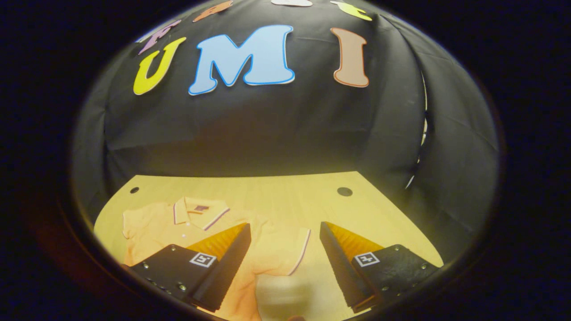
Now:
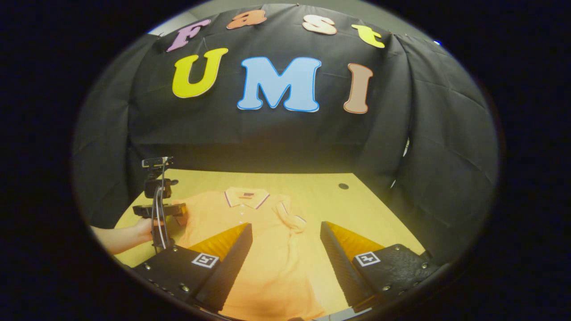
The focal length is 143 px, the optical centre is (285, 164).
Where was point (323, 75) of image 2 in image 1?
[297, 40]
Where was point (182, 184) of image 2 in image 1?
[140, 193]
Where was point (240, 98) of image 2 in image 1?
[192, 82]
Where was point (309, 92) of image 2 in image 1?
[278, 59]
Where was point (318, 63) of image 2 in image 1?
[289, 28]
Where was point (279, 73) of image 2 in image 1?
[238, 45]
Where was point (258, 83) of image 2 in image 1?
[212, 61]
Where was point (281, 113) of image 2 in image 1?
[241, 90]
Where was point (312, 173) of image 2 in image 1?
[299, 175]
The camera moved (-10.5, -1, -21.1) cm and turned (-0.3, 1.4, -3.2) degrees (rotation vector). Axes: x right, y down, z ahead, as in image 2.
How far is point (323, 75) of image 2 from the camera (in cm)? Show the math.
Same point in image 1: (297, 40)
Lens distortion: too large to triangulate
Depth ≈ 48.8 cm
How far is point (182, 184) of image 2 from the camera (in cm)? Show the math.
Same point in image 1: (140, 193)
Lens distortion: too large to triangulate
Depth ≈ 52.1 cm
